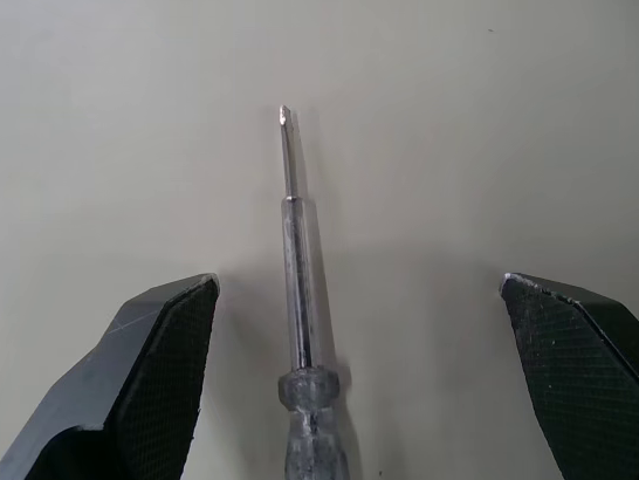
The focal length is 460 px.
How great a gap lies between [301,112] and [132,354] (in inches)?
2.96

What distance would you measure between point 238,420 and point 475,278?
0.202 feet

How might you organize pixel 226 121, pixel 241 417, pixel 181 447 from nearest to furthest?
pixel 181 447
pixel 241 417
pixel 226 121

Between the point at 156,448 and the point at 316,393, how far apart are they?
3.8 cm

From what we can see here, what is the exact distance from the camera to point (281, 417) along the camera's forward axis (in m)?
0.098

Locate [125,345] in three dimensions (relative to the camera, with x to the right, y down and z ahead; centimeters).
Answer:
(-2.8, 1.5, 6.6)

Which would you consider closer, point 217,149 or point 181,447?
point 181,447

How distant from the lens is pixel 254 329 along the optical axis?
10.4 centimetres

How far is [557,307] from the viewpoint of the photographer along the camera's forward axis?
0.079m

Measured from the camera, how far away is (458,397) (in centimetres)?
9.8

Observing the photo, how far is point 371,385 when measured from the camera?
0.099m

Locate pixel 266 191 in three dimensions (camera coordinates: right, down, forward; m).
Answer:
(-0.013, -0.012, 0.113)

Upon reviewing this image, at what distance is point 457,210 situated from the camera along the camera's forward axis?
0.358 feet

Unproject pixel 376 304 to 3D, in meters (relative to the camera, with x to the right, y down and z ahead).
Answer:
(0.013, 0.015, 0.104)

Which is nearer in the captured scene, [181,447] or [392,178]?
[181,447]

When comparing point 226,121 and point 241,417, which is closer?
point 241,417

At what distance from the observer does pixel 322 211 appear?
11.1 cm

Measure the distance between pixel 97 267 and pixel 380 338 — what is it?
2.72 inches

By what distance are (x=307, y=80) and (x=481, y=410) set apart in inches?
3.53

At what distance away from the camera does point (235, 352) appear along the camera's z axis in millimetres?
102

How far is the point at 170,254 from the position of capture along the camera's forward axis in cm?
11.0

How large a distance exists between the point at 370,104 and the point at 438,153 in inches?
0.84

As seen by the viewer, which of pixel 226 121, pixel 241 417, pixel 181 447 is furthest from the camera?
pixel 226 121
